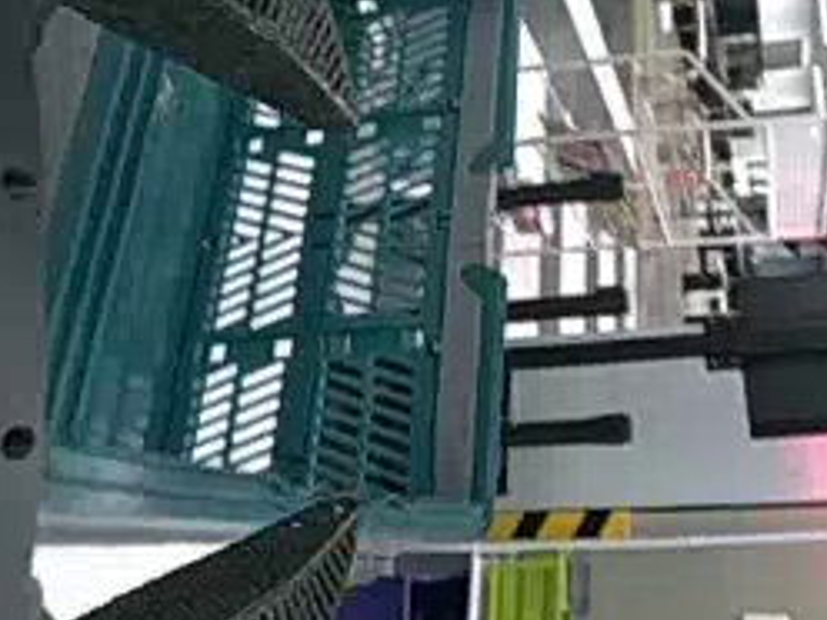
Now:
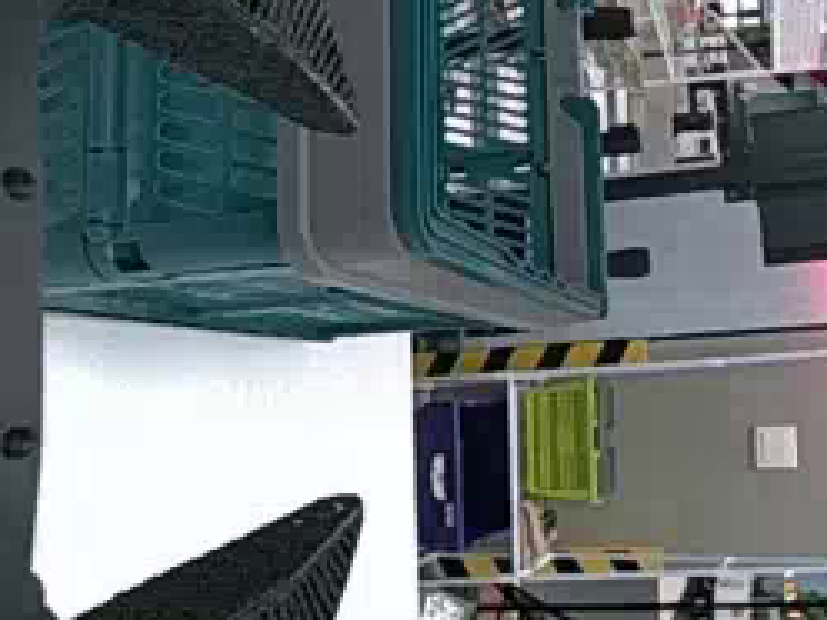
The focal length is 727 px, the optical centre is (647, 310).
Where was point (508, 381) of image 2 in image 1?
[473, 553]
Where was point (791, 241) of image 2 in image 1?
[778, 414]
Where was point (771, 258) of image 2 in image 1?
[758, 430]
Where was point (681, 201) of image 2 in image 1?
[663, 367]
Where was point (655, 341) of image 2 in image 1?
[639, 513]
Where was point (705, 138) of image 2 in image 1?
[714, 298]
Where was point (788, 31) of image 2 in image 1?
[782, 201]
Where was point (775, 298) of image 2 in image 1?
[768, 472]
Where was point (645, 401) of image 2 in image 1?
[624, 582]
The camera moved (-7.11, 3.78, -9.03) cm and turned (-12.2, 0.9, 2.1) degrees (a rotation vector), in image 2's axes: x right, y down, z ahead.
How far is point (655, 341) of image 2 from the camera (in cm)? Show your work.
Same point in image 1: (639, 513)
Lens distortion: small
Corrected for the turn = (639, 513) rotated by (12.2, -0.9, -2.1) degrees = (632, 354)
Parallax in x = 632 - 655 = -23 px
Pixels from centre = 632 - 647 = -15 px
Depth = (focal length · move right - pixels from centre · move ahead) / parallax = (727 · (-7.11) - (-15) · (-9.03)) / (-23) = (-5168.97 - 135.45) / (-23) = -5304.42 / (-23) = 230.6 cm
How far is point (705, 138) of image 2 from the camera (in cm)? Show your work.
Same point in image 1: (714, 298)
Lens distortion: small
Corrected for the turn = (714, 298) rotated by (12.2, -0.9, -2.1) degrees = (701, 138)
Parallax in x = 701 - 705 = -4 px, too small to triangulate
Depth ≈ 970.4 cm
